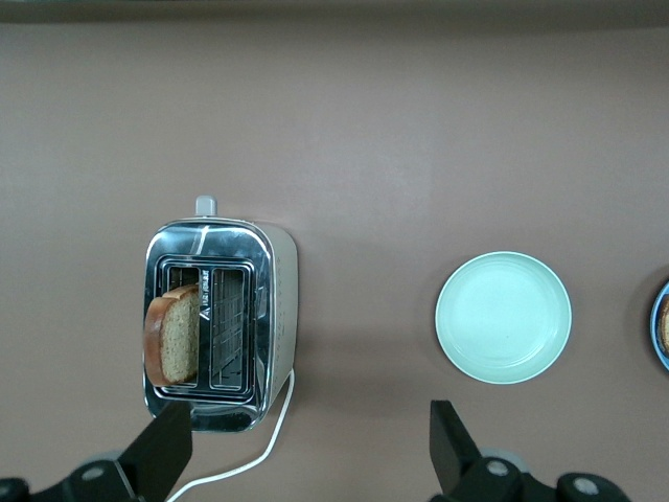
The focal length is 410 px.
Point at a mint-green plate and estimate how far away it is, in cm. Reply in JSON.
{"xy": [504, 318], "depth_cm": 61.3}
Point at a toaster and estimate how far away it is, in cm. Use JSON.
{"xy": [272, 303], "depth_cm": 46.2}
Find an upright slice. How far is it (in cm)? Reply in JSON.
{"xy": [172, 335], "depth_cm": 43.8}
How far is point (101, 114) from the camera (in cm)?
64.6
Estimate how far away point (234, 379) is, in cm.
47.1
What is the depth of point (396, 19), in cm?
61.0
